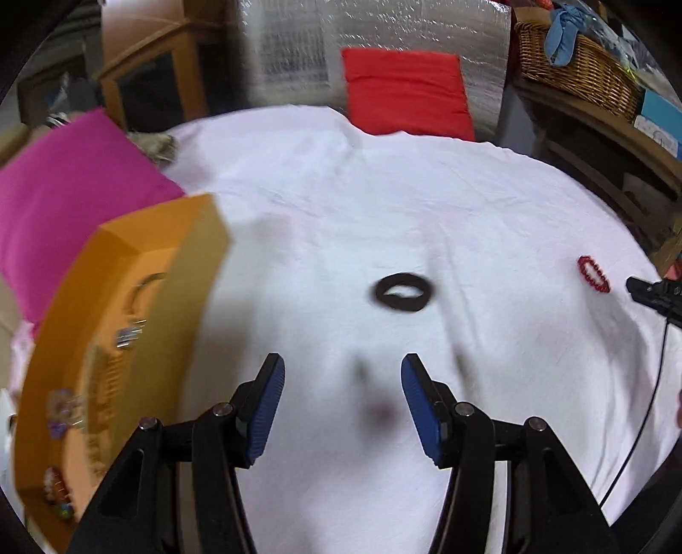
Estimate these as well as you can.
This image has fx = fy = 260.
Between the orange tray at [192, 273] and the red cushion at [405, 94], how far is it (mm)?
approx 782 millimetres
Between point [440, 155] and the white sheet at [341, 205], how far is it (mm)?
approx 293 millimetres
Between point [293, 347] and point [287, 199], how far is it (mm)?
approx 216 millimetres
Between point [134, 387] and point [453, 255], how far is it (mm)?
approx 282 millimetres
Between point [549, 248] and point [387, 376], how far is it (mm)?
approx 263 millimetres
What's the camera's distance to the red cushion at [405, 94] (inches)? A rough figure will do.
I'd say 24 inches.
